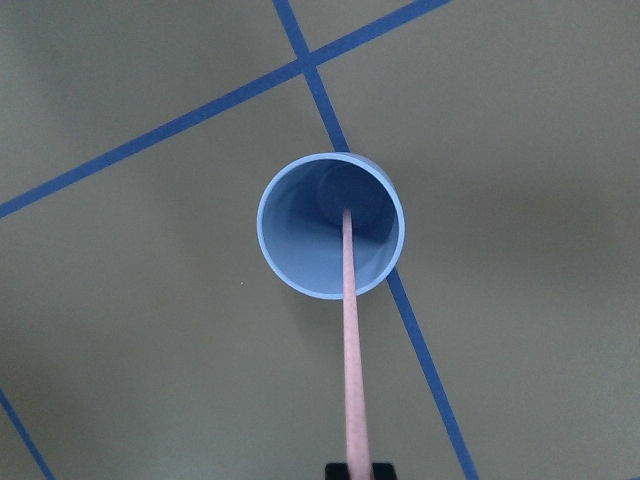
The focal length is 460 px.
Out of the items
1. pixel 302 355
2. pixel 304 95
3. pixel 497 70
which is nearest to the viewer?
pixel 497 70

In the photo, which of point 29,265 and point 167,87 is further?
point 29,265

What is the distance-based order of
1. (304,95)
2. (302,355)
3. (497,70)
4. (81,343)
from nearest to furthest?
(497,70) → (304,95) → (302,355) → (81,343)

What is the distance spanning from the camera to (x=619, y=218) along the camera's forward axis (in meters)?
0.318

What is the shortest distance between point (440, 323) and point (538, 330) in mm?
72

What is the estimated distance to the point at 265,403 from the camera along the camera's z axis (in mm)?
403

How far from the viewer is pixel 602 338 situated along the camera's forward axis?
0.341 metres

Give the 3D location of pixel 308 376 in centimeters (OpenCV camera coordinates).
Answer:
(-1.1, 11.6, 39.0)

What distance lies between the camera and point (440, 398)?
0.374 metres

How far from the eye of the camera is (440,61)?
311 millimetres

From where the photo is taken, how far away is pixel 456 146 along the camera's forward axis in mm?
323

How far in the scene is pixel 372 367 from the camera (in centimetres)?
37.7

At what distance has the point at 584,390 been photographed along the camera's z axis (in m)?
0.353

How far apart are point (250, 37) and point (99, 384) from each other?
1.095ft

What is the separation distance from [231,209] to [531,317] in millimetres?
242

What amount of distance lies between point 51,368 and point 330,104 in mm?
354

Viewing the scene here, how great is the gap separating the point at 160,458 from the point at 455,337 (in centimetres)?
30.0

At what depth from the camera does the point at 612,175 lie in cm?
31.2

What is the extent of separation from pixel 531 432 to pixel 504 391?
0.043 m

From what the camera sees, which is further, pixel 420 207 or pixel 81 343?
pixel 81 343

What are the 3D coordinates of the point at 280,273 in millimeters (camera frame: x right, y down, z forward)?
(-23, 19, 257)

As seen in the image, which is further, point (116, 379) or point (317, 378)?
point (116, 379)

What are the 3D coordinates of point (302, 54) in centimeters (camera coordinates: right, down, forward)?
(-1.3, -12.9, 32.4)
